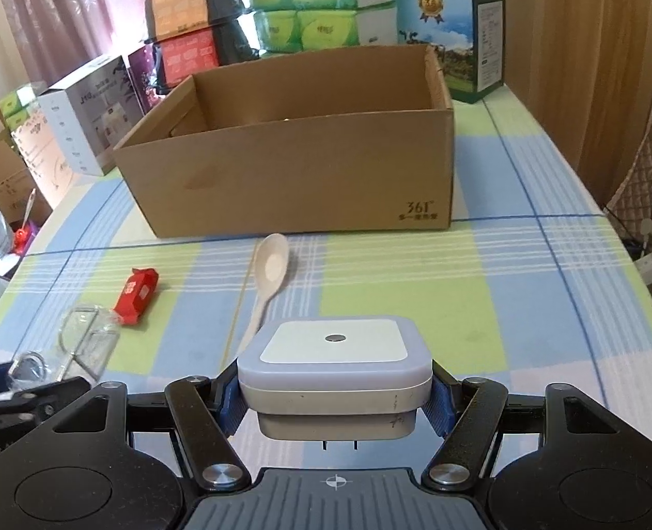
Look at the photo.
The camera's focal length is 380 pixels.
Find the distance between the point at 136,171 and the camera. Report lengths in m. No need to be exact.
0.36 m.

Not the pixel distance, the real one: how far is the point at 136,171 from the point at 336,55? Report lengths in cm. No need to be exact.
28 cm.

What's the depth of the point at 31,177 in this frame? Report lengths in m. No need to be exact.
0.97 m.

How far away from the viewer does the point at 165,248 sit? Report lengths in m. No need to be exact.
0.43 m.

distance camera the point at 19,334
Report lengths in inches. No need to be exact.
14 in.

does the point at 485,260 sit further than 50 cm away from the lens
Nope.

